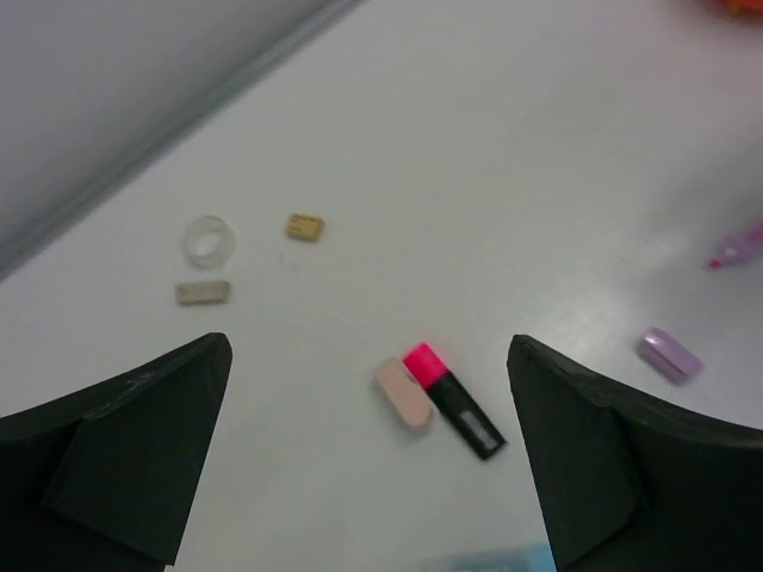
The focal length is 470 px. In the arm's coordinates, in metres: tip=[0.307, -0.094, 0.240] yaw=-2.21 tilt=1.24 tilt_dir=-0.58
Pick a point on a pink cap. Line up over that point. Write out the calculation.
Pink cap: at (422, 362)
Where the gripper would land: (436, 413)
Gap right in the picture ≈ -0.009 m
Gap up in the picture ≈ 0.039 m
Picture right, in the arm's axes = (cos(yaw), sin(yaw)) = (cos(-2.21), sin(-2.21)) = (-0.597, -0.803)
Picture up, in the arm's axes = (-sin(yaw), cos(yaw)) = (0.803, -0.597)
Move = gap right × picture right + gap up × picture up = -0.009 × (-0.597, -0.803) + 0.039 × (0.803, -0.597) = (0.037, -0.016) m
New position = tip + move = (0.307, -0.094) + (0.037, -0.016) = (0.344, -0.110) m
Length of the move = √(0.037² + (-0.016)²) = 0.040 m
Lined up before moving (within 0.02 m)? 0.040 ≥ 0.02, so no
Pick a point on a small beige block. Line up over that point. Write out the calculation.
Small beige block: at (303, 227)
Where the gripper would land: (436, 413)
Gap right in the picture ≈ -0.120 m
Gap up in the picture ≈ 0.177 m
Picture right, in the arm's axes = (cos(yaw), sin(yaw)) = (cos(-2.21), sin(-2.21)) = (-0.597, -0.803)
Picture up, in the arm's axes = (-sin(yaw), cos(yaw)) = (0.803, -0.597)
Move = gap right × picture right + gap up × picture up = -0.120 × (-0.597, -0.803) + 0.177 × (0.803, -0.597) = (0.214, -0.009) m
New position = tip + move = (0.307, -0.094) + (0.214, -0.009) = (0.521, -0.103) m
Length of the move = √(0.214² + (-0.009)²) = 0.214 m
Lined up before moving (within 0.02 m)? 0.214 ≥ 0.02, so no
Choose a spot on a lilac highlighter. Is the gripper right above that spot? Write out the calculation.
Lilac highlighter: at (658, 348)
Where the gripper would land: (436, 413)
Gap right in the picture ≈ 0.172 m
Gap up in the picture ≈ 0.043 m
Picture right, in the arm's axes = (cos(yaw), sin(yaw)) = (cos(-2.21), sin(-2.21)) = (-0.597, -0.803)
Picture up, in the arm's axes = (-sin(yaw), cos(yaw)) = (0.803, -0.597)
Move = gap right × picture right + gap up × picture up = 0.172 × (-0.597, -0.803) + 0.043 × (0.803, -0.597) = (-0.068, -0.164) m
New position = tip + move = (0.307, -0.094) + (-0.068, -0.164) = (0.239, -0.258) m
Length of the move = √((-0.068)² + (-0.164)²) = 0.178 m
Lined up (within 0.02 m)? 0.178 ≥ 0.02, so no
